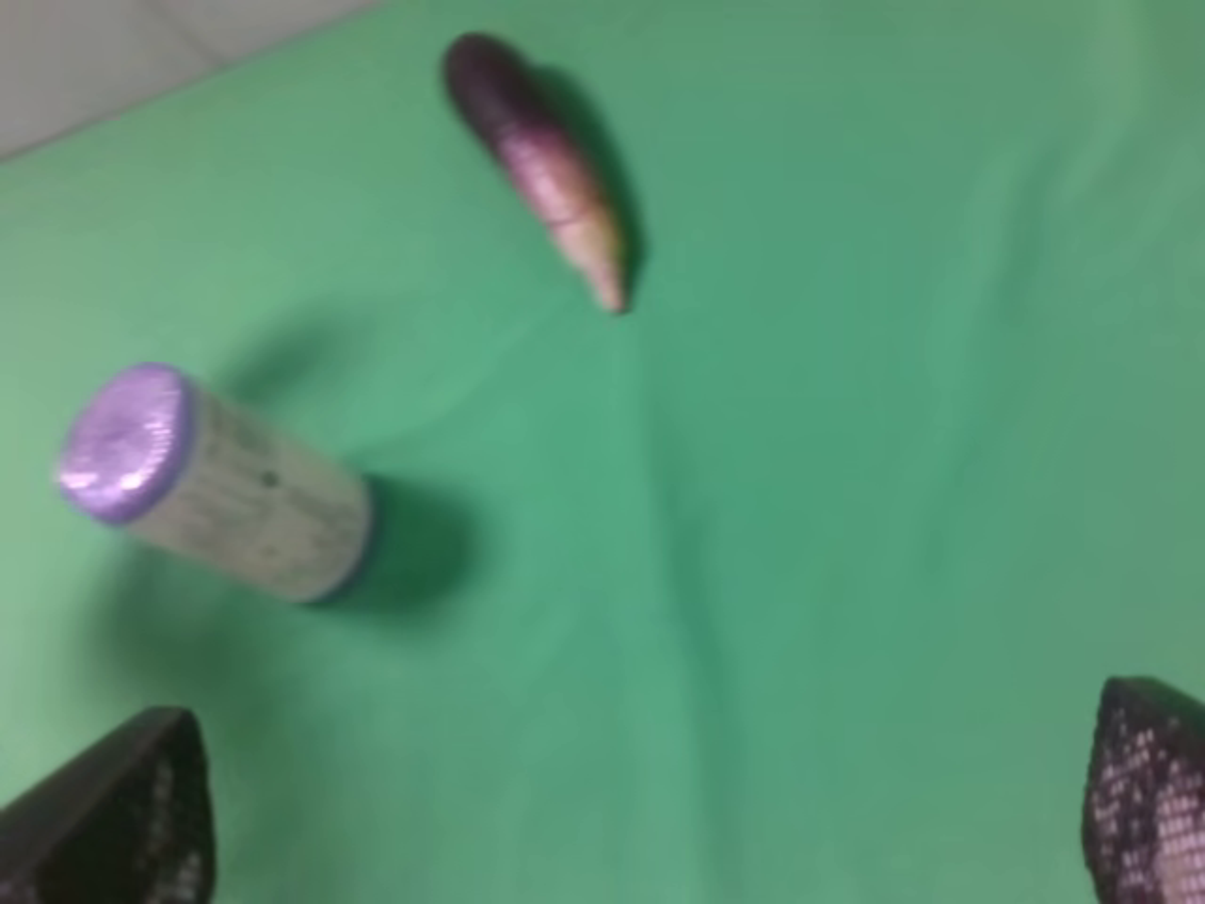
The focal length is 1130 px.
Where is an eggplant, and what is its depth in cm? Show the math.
Pixel: (492, 83)
Opposite edges: (518, 189), (583, 146)
Span in the image = sqrt((583 - 518)^2 + (189 - 146)^2) = 78 px
Physical span ≈ 3.2 cm
Depth = focal length * physical span / span in the image = 1130 * 3.2 / 78 = 46.4 cm
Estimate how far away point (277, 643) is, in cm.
48.1
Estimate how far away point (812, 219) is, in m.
0.439
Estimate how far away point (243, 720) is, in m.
0.474
